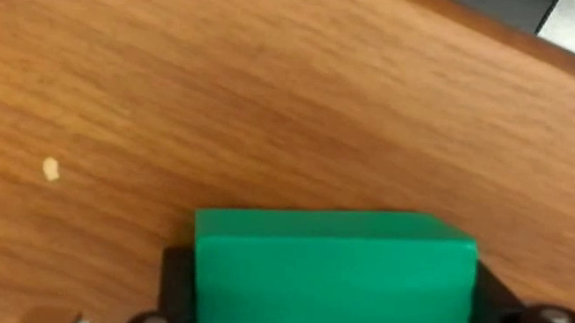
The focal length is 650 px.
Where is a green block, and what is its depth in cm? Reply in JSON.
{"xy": [336, 298], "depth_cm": 14.4}
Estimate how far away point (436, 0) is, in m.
0.165
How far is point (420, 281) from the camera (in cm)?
14.3
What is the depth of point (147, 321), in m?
0.121
